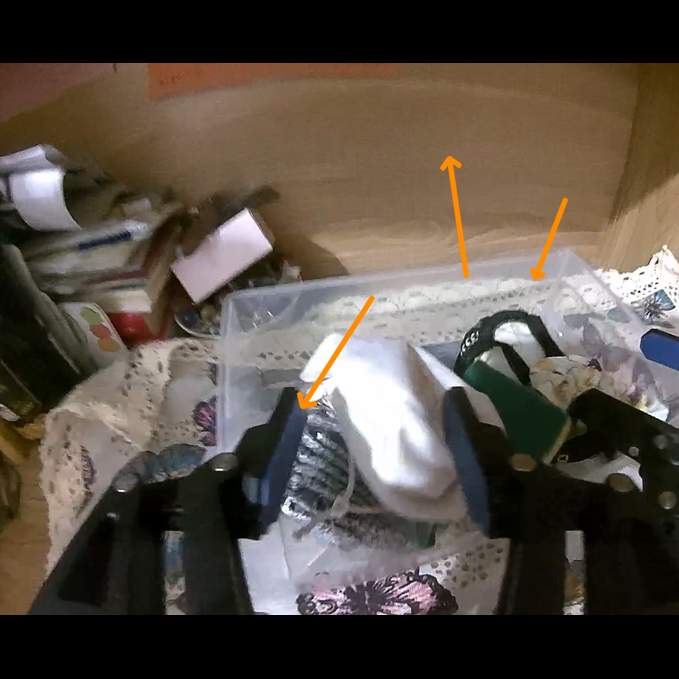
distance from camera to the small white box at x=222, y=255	0.23m
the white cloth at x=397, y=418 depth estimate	0.12m
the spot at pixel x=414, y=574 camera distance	0.15m
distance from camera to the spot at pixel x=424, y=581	0.14m
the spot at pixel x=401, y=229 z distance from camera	0.32m
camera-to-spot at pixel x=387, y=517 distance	0.13m
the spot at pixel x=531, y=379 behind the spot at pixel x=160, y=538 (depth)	0.11m
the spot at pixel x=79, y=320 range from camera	0.19m
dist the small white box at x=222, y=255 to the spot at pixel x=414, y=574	0.23m
